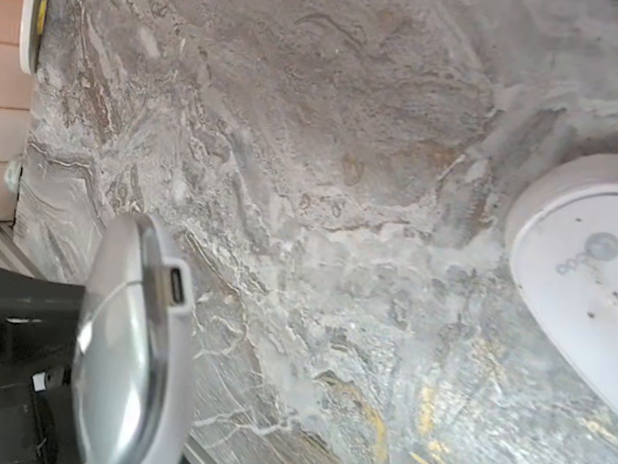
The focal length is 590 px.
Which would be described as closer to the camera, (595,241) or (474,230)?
(595,241)

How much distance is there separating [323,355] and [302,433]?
48 millimetres

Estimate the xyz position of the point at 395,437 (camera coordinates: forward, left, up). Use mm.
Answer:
(340, -37, -96)

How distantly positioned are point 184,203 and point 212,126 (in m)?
0.058

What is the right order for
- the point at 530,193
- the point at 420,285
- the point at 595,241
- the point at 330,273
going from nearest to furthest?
the point at 595,241 < the point at 530,193 < the point at 420,285 < the point at 330,273

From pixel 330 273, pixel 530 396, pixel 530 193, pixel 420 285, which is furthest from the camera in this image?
pixel 330 273

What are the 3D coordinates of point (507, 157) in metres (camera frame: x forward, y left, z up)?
(0.302, -0.078, 0.031)

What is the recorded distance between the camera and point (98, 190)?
1.642ft

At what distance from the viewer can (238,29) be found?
38.9 cm

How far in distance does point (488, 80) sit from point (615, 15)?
4.6 cm

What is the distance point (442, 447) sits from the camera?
1.072ft

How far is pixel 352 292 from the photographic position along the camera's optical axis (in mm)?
351

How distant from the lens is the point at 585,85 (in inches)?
11.13

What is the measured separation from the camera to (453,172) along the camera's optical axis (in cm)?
31.5

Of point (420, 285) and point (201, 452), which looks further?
point (201, 452)

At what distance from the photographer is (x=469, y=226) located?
1.026 ft

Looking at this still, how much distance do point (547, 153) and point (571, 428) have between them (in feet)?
0.339

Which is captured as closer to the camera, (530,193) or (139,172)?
(530,193)

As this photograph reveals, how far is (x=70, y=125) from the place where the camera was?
1.725 ft

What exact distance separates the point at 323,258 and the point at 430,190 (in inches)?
2.73

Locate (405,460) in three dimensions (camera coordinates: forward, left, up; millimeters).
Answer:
(337, -41, -105)

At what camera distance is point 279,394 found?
385mm

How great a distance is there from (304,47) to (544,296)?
0.572 feet
